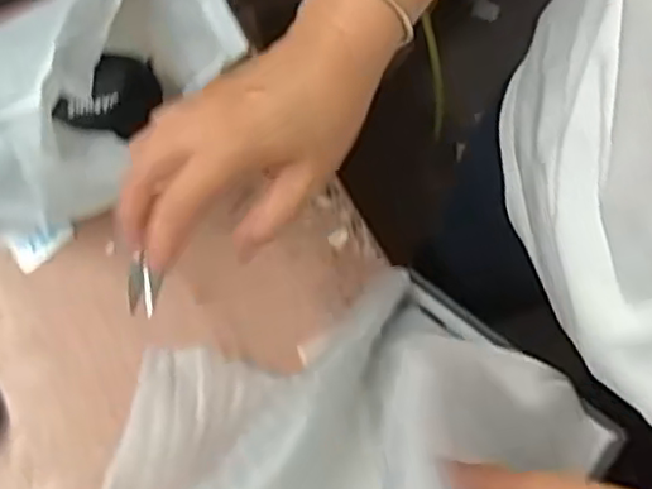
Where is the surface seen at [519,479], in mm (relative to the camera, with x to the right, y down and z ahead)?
(92, 112, 407)

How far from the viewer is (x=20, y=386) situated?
1.845ft

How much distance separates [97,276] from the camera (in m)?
0.588

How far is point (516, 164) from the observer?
1.721 feet

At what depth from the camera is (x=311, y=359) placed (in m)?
0.556

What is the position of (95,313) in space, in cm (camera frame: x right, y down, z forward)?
(-16.8, 4.9, 57.9)

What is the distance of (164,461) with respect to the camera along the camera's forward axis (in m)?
0.507

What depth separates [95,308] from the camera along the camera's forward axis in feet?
1.904

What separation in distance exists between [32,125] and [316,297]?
0.757 feet

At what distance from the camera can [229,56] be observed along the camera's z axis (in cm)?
52.4

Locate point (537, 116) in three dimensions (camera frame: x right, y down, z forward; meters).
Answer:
(0.122, -0.076, 0.476)

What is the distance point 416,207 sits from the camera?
39.15 inches

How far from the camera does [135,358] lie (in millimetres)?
571

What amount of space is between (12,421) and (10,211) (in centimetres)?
14.5
